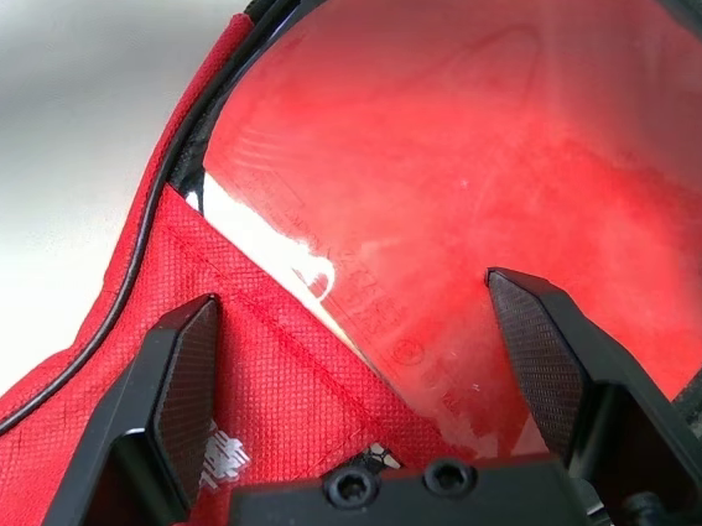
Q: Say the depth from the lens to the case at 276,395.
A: Approximately 126 millimeters.
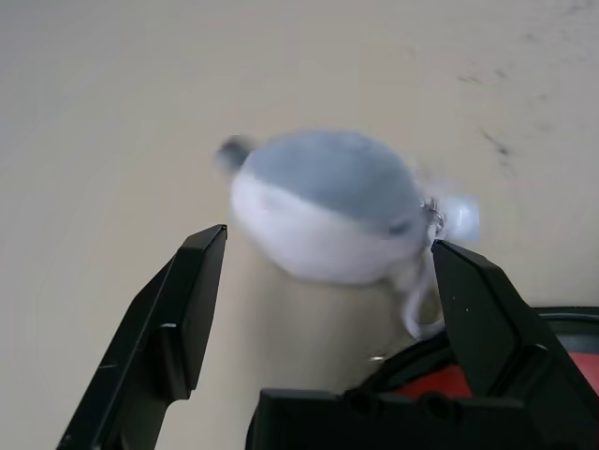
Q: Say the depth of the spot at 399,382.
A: Approximately 170 millimeters.
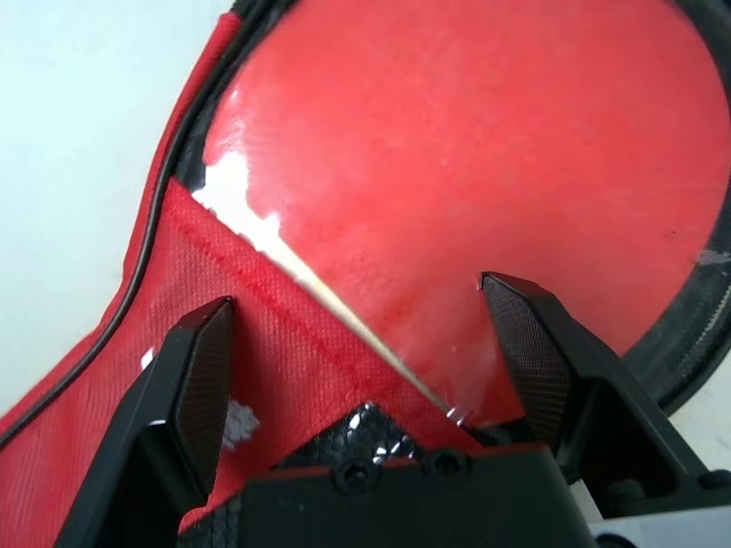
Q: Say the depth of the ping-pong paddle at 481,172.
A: Approximately 137 millimeters.
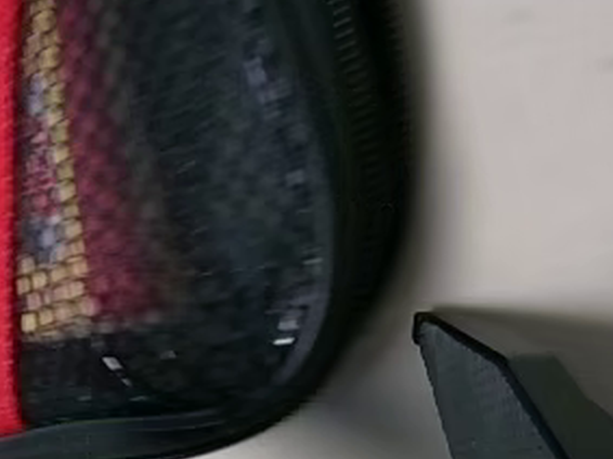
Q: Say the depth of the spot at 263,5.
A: Approximately 140 millimeters.
